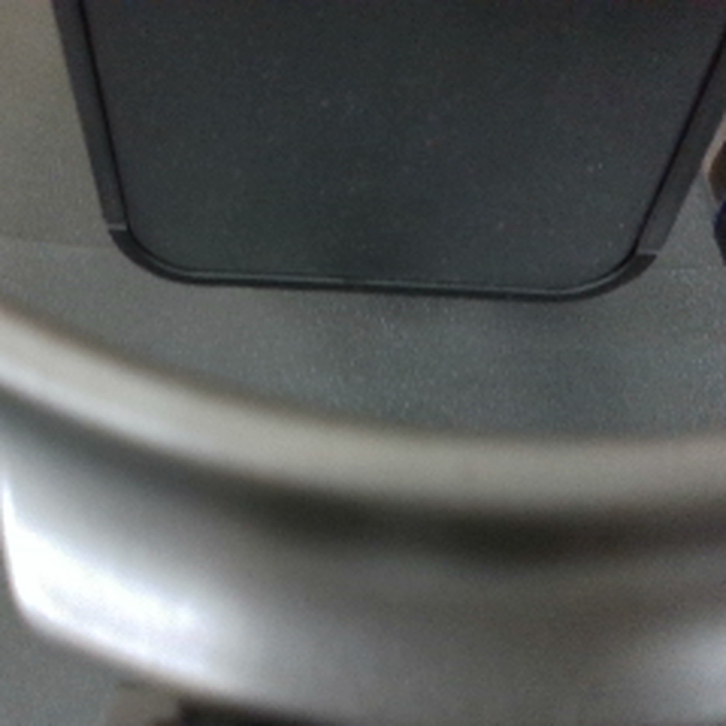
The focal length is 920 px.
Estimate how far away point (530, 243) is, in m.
0.20
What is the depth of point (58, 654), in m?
0.27
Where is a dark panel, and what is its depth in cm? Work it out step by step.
Location: (382, 137)
Opposite edges: (89, 149), (703, 149)
Apparent size = 703 - 89 = 614 px
Real size: about 11.8 cm
Distance = focal length * real size / apparent size = 920 * 11.8 / 614 = 17.7 cm
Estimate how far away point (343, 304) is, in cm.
33.6
